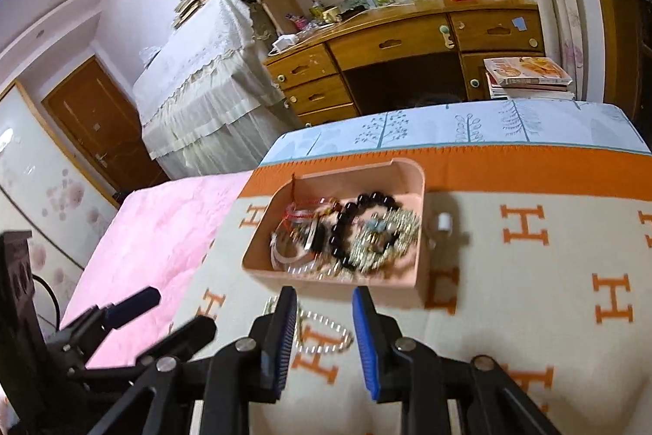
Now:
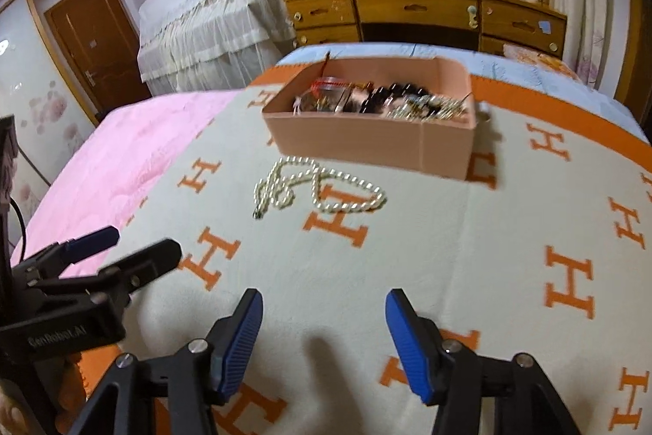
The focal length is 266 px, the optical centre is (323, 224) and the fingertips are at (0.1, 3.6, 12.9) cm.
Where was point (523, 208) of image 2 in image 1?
[481, 330]
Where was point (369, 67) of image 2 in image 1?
[334, 181]
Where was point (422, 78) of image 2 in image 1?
[386, 183]
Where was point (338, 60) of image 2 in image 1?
[304, 179]
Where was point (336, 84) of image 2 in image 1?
[303, 217]
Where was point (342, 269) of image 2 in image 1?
[321, 402]
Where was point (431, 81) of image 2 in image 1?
[396, 183]
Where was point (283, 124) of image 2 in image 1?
[262, 278]
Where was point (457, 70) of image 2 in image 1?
[415, 172]
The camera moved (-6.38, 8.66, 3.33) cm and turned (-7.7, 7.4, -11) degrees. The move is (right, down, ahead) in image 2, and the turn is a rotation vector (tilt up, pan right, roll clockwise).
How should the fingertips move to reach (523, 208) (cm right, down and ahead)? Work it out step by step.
In image 1: (481, 330)
Lens distortion: too large to triangulate
Depth by eye: about 15.3 cm
Right of the camera: about 14.5 cm
Down from the camera: about -1.2 cm
Offset = (right, down, depth) - fingertips = (14.5, -1.2, 15.3) - (0.1, 3.6, 12.9) = (14.4, -4.8, 2.4) cm
Is that point where the fingertips would close? no
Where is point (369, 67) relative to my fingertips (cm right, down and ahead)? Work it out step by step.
In image 1: (334, 181)
Lens distortion: too large to triangulate
Depth by eye: about 25.4 cm
Right of the camera: about 5.0 cm
Down from the camera: about -17.3 cm
Offset = (right, down, depth) - fingertips = (5.0, -17.3, 25.4) - (0.1, 3.6, 12.9) = (4.9, -20.9, 12.5) cm
Is that point where the fingertips would close? no
